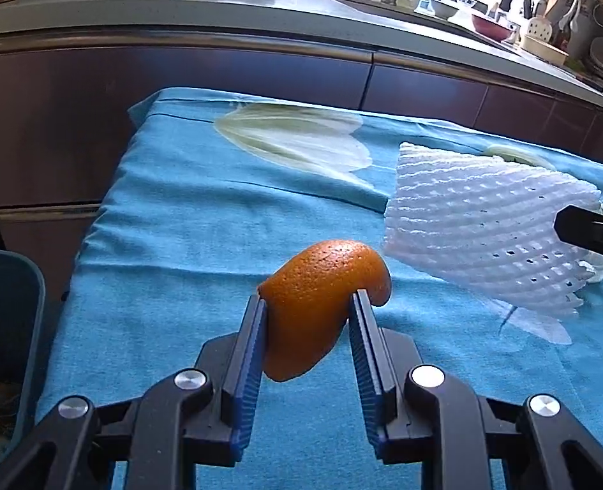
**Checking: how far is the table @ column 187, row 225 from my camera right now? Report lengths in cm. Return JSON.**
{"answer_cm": 25.4}

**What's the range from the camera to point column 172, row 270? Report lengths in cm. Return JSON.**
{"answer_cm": 22.2}

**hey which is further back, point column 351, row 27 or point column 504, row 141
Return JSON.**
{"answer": "point column 351, row 27"}

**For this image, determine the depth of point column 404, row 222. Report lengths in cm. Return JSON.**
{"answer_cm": 17.6}

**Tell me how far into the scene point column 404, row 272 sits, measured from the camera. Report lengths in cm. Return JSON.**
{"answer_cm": 26.6}

